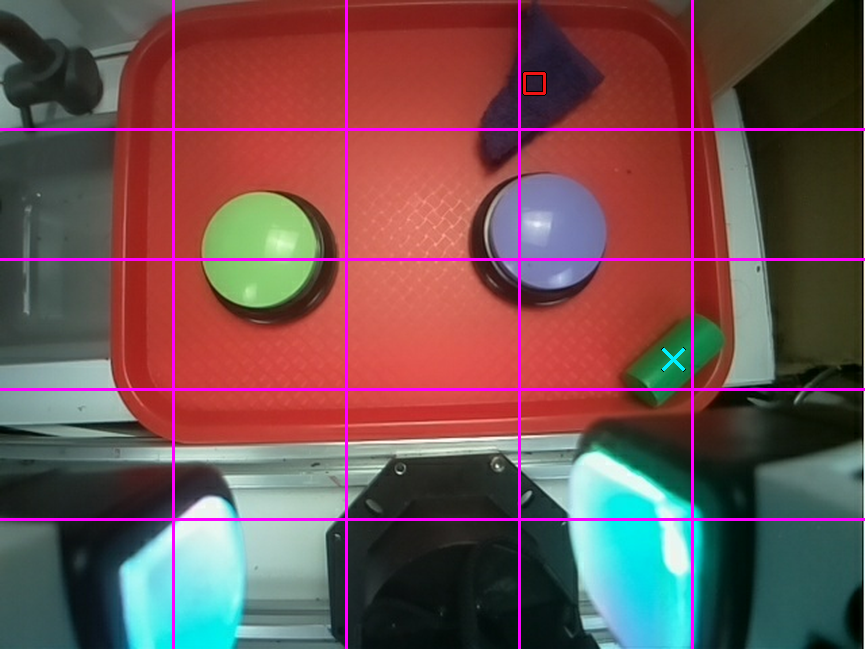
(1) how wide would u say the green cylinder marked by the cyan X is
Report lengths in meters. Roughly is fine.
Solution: Roughly 0.03 m
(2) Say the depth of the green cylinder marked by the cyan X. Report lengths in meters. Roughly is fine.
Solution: Roughly 0.27 m
